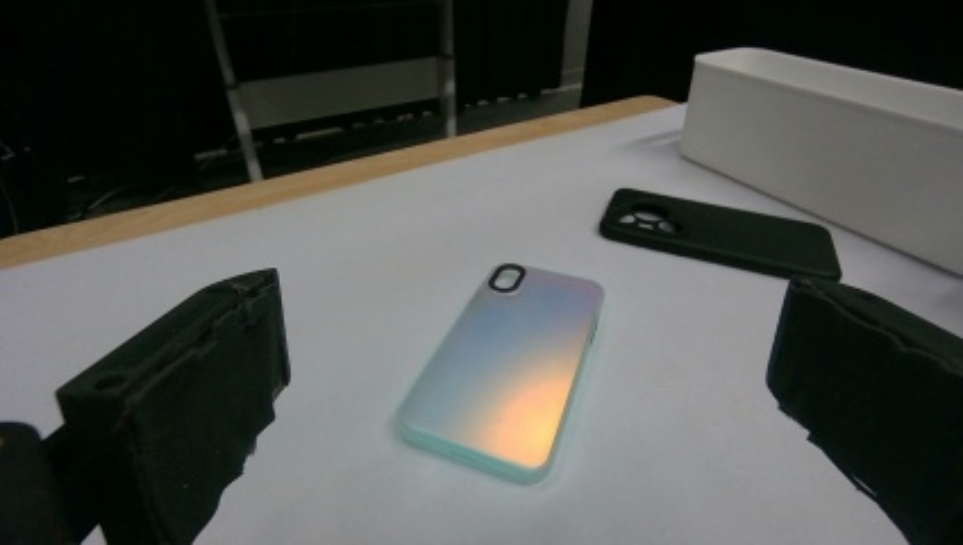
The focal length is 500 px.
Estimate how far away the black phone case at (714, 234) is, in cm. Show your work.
Real size ≈ 16.1 cm
Opposite edges: (605, 213), (834, 257)
Apparent size = √((834 − 605)² + (257 − 213)²) = 233 px
Distance from the camera = focal length × real size / apparent size = 500 × 16.1 / 233 = 34.5 cm
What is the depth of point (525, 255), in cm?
35.3
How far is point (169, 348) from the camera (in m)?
0.064
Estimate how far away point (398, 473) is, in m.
0.213
